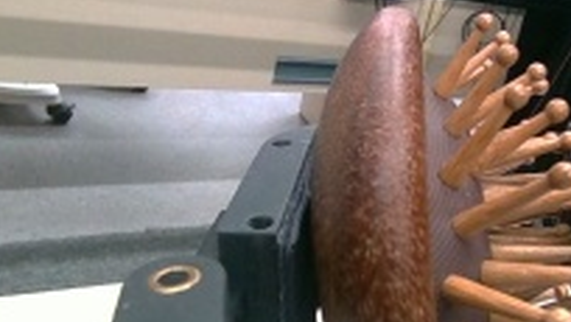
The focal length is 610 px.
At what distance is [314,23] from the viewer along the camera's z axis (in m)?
1.40

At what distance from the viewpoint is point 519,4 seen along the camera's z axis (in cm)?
117.1

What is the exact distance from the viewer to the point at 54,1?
1.22 m

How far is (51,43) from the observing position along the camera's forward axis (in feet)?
4.14

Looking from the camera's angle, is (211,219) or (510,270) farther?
(211,219)

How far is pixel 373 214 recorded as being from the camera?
2.90 inches

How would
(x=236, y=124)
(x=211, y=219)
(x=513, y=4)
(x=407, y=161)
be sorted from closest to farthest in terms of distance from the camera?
1. (x=407, y=161)
2. (x=513, y=4)
3. (x=211, y=219)
4. (x=236, y=124)

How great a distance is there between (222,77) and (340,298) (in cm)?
136.4

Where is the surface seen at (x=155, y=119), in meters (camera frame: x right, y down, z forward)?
(-0.381, -0.128, 1.917)

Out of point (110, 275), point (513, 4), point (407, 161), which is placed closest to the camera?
point (407, 161)

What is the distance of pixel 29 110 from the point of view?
5.997 ft

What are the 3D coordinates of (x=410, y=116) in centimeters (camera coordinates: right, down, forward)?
(1.7, -0.6, 8.1)

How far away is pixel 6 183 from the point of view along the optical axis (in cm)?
152.0

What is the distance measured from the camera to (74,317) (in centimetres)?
36.8

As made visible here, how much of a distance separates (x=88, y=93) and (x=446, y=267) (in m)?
2.00

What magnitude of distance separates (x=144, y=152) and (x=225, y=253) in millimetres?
1706

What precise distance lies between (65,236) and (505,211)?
1392mm

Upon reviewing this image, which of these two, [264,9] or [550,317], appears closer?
[550,317]

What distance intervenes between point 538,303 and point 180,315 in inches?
2.04

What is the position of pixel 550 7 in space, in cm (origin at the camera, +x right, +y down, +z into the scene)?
(55.3, -32.3, 119.2)

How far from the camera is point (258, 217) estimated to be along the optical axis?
8.4cm

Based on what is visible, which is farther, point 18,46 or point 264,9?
point 264,9
